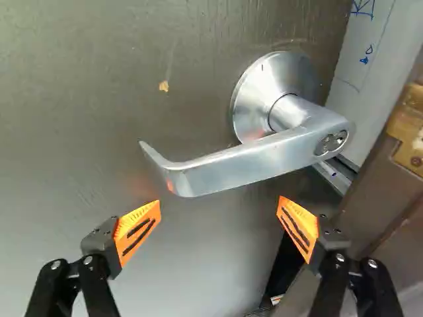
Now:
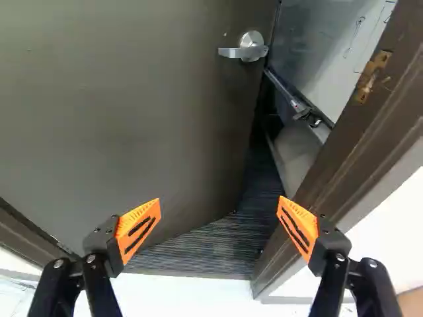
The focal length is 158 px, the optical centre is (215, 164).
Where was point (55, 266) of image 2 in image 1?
on the gripper
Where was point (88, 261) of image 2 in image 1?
on the gripper
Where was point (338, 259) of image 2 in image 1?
on the gripper
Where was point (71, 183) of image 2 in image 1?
out of view
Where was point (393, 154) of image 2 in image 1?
out of view
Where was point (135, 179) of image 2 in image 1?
hidden
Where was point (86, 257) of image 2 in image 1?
on the gripper
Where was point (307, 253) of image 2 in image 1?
on the gripper
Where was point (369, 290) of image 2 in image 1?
on the gripper
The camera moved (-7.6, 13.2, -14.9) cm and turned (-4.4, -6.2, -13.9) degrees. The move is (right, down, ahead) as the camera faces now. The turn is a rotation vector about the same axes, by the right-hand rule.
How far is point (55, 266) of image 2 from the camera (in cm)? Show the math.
In image 1: it moves with the camera, so can't triangulate
Estimated depth ≈ 9.6 cm
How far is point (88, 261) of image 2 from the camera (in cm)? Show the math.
In image 1: it moves with the camera, so can't triangulate
Estimated depth ≈ 9.9 cm
